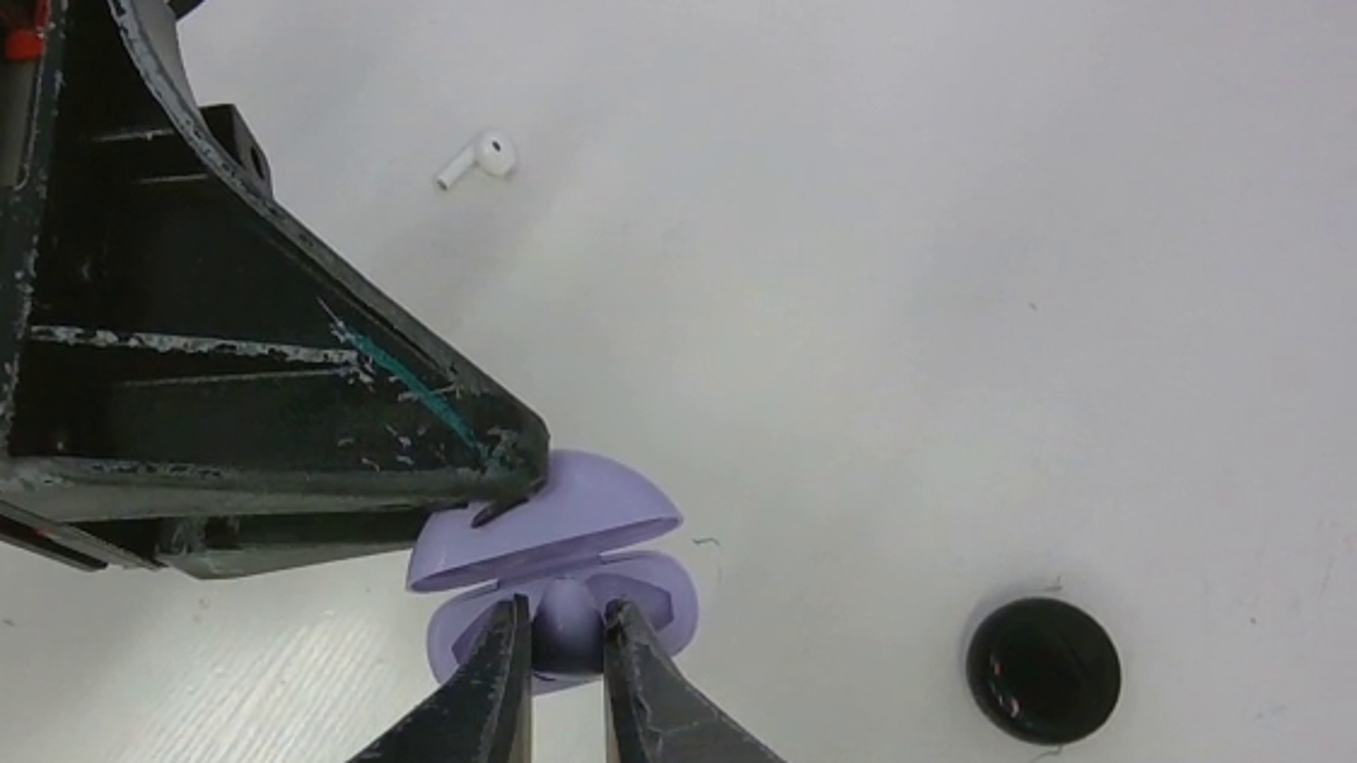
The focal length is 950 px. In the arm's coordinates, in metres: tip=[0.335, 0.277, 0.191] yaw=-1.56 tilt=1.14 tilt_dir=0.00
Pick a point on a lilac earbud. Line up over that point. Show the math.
Lilac earbud: at (554, 551)
Spot straight below the gripper: (572, 623)
Offset right in the image ≈ -0.003 m
Offset up in the image ≈ 0.011 m
Image right, in the arm's axes = (cos(yaw), sin(yaw)) = (cos(-1.56), sin(-1.56)) = (0.011, -1.000)
Image up, in the arm's axes = (-sin(yaw), cos(yaw)) = (1.000, 0.011)
Move = offset right * image right + offset up * image up = -0.003 * (0.011, -1.000) + 0.011 * (1.000, 0.011) = (0.011, 0.003) m
New position = tip + move = (0.335, 0.277) + (0.011, 0.003) = (0.346, 0.280) m
Distance to move = sqrt(0.011^2 + 0.003^2) = 0.011 m
Lined up before the move (within 0.02 m)? 0.011 < 0.02, so yes
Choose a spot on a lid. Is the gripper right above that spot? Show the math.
Lid: at (597, 508)
Spot straight below the gripper: (572, 623)
Offset right in the image ≈ 0.003 m
Offset up in the image ≈ 0.017 m
Image right, in the arm's axes = (cos(yaw), sin(yaw)) = (cos(-1.56), sin(-1.56)) = (0.011, -1.000)
Image up, in the arm's axes = (-sin(yaw), cos(yaw)) = (1.000, 0.011)
Move = offset right * image right + offset up * image up = 0.003 * (0.011, -1.000) + 0.017 * (1.000, 0.011) = (0.017, -0.003) m
New position = tip + move = (0.335, 0.277) + (0.017, -0.003) = (0.352, 0.274) m
Distance to move = sqrt(0.017^2 + (-0.003)^2) = 0.017 m
Lined up (within 0.02 m)? 0.017 < 0.02, so yes
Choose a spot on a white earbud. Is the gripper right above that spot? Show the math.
White earbud: at (491, 153)
Spot straight below the gripper: (572, 623)
Offset right in the image ≈ -0.030 m
Offset up in the image ≈ 0.200 m
Image right, in the arm's axes = (cos(yaw), sin(yaw)) = (cos(-1.56), sin(-1.56)) = (0.011, -1.000)
Image up, in the arm's axes = (-sin(yaw), cos(yaw)) = (1.000, 0.011)
Move = offset right * image right + offset up * image up = -0.030 * (0.011, -1.000) + 0.200 * (1.000, 0.011) = (0.200, 0.032) m
New position = tip + move = (0.335, 0.277) + (0.200, 0.032) = (0.535, 0.309) m
Distance to move = sqrt(0.200^2 + 0.032^2) = 0.203 m
Lined up (within 0.02 m)? 0.203 >= 0.02, so no
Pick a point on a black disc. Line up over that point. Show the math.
Black disc: at (1044, 665)
Spot straight below the gripper: (572, 623)
Offset right in the image ≈ 0.156 m
Offset up in the image ≈ 0.006 m (measured parallel to the ground, though from here the point appears below the landing spot)
Image right, in the arm's axes = (cos(yaw), sin(yaw)) = (cos(-1.56), sin(-1.56)) = (0.011, -1.000)
Image up, in the arm's axes = (-sin(yaw), cos(yaw)) = (1.000, 0.011)
Move = offset right * image right + offset up * image up = 0.156 * (0.011, -1.000) + 0.006 * (1.000, 0.011) = (0.008, -0.156) m
New position = tip + move = (0.335, 0.277) + (0.008, -0.156) = (0.343, 0.121) m
Distance to move = sqrt(0.008^2 + (-0.156)^2) = 0.156 m
Lined up before the move (within 0.02 m)? 0.156 >= 0.02, so no
